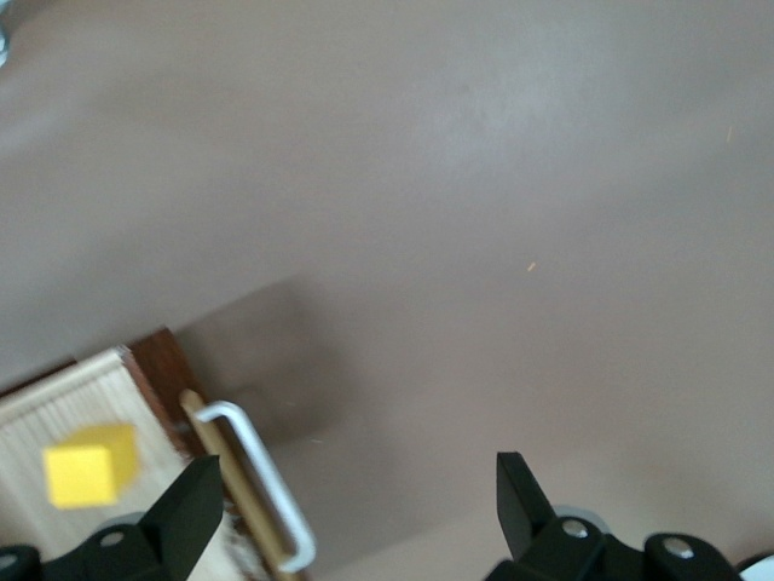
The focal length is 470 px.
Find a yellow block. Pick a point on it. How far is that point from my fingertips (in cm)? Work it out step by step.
Where the fingertips would meet: at (359, 462), depth ≈ 16.4 cm
Yellow block: at (92, 465), depth ≈ 37.7 cm
Forward = object depth - fingertip depth = 37.7 - 16.4 = 21.3 cm
Right of the fingertips ≈ -23.1 cm
Down from the fingertips ≈ 8.1 cm
Distance = √(forward² + right² + down²) = √(21.3² + (-23.1)² + 8.1²) = 32.4 cm
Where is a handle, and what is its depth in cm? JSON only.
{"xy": [278, 493], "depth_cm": 41.1}
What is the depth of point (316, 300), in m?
0.520
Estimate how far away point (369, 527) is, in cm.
56.5
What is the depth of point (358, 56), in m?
0.479
